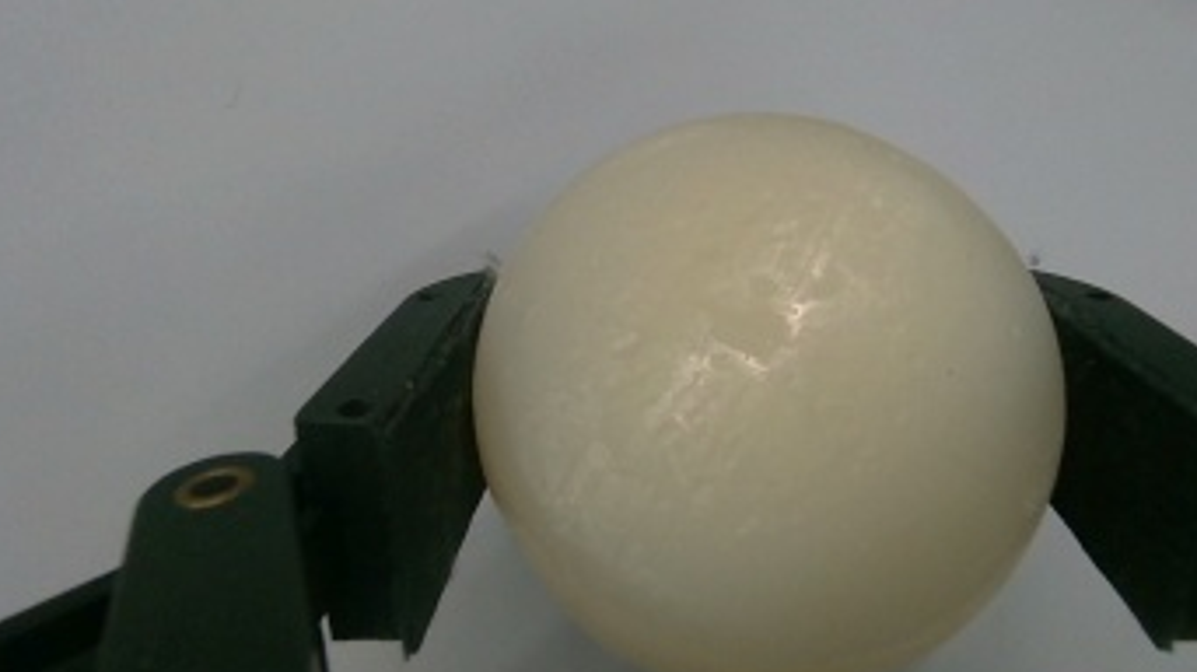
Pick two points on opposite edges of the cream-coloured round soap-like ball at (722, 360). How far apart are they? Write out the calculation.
Physical size: about 5.9 cm
Edge pixels: (560, 198), (974, 611)
Size in the image = sqrt((974 - 560)^2 + (611 - 198)^2) = 585 px
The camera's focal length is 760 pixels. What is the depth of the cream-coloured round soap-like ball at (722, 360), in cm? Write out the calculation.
Depth = focal length * physical size / size in the image = 760 * 5.9 / 585 = 7.7 cm
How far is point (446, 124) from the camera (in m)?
0.171
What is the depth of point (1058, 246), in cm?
15.9
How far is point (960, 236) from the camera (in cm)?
7.8
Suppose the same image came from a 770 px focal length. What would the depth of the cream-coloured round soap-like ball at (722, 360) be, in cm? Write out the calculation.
Depth = focal length * physical size / size in the image = 770 * 5.9 / 585 = 7.8 cm
